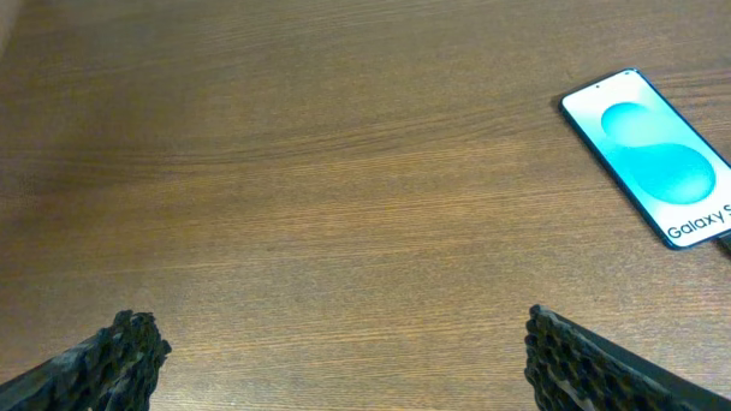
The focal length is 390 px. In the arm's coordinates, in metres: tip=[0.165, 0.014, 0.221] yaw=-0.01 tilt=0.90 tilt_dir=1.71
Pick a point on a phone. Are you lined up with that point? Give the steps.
Phone: at (671, 172)
Going straight down, the gripper lands at: (402, 361)
Offset right in the image ≈ 0.226 m
Offset up in the image ≈ 0.139 m
Image right, in the arm's axes = (cos(yaw), sin(yaw)) = (cos(-0.01), sin(-0.01)) = (1.000, -0.010)
Image up, in the arm's axes = (-sin(yaw), cos(yaw)) = (0.010, 1.000)
Move = offset right × image right + offset up × image up = 0.226 × (1.000, -0.010) + 0.139 × (0.010, 1.000) = (0.227, 0.137) m
Goal = tip + move = (0.165, 0.014) + (0.227, 0.137) = (0.392, 0.151) m
Length of the move = √(0.227² + 0.137²) = 0.265 m
Lined up (within 0.02 m)? 0.265 ≥ 0.02, so no
